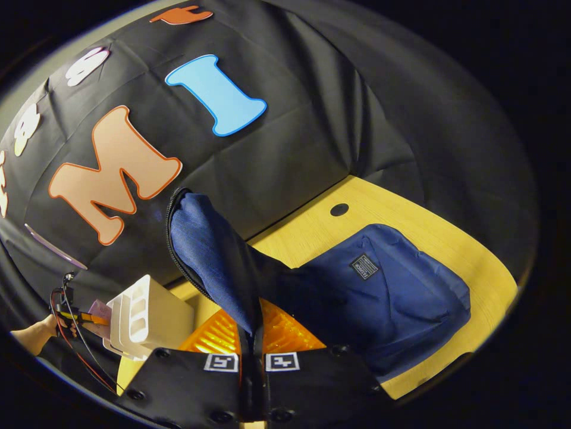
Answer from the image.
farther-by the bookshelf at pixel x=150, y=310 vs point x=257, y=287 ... 6 in.
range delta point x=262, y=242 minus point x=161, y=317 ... 11 in.
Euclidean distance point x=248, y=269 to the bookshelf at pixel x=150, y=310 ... 14 in.
